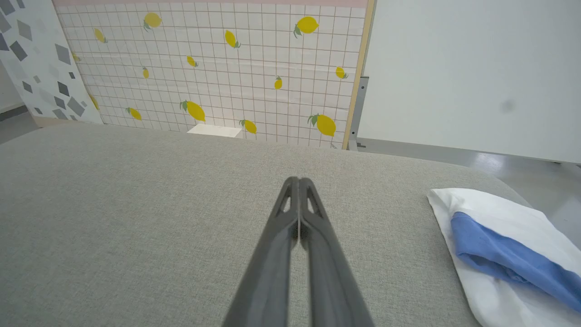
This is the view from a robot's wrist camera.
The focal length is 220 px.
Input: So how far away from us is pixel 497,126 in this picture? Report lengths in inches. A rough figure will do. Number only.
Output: 38
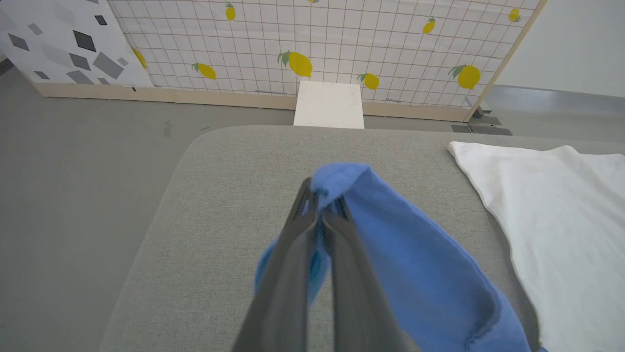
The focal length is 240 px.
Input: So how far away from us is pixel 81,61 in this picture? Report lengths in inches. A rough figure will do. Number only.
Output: 34
